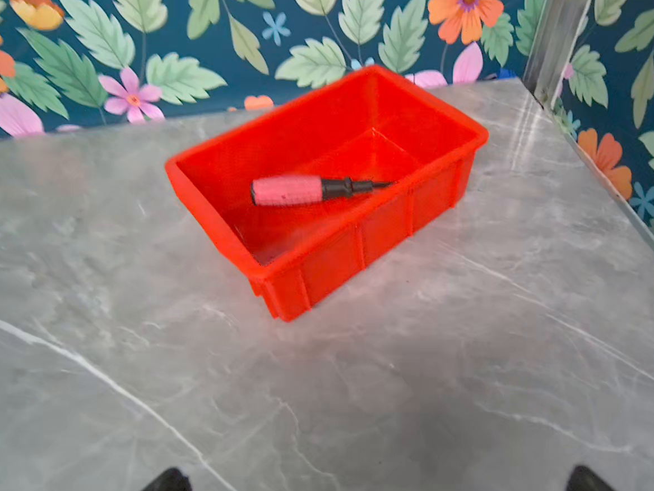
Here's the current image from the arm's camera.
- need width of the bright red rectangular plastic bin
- around 13.7 centimeters
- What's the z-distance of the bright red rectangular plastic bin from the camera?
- around 36.0 centimeters
